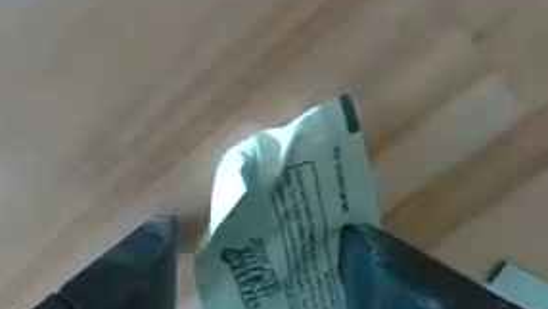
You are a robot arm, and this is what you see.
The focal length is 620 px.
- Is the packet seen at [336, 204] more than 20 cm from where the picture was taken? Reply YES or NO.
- NO.
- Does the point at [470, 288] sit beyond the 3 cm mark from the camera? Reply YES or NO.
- YES.
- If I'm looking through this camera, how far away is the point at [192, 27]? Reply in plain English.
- I'd say 9 cm.
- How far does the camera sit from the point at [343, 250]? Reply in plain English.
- 10 cm from the camera.
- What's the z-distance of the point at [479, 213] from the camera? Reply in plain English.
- Close to 10 cm.
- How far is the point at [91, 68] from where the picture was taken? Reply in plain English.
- I'd estimate 9 cm.
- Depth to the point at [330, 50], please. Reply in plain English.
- It's 9 cm away.
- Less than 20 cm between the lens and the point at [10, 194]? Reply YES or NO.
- YES.
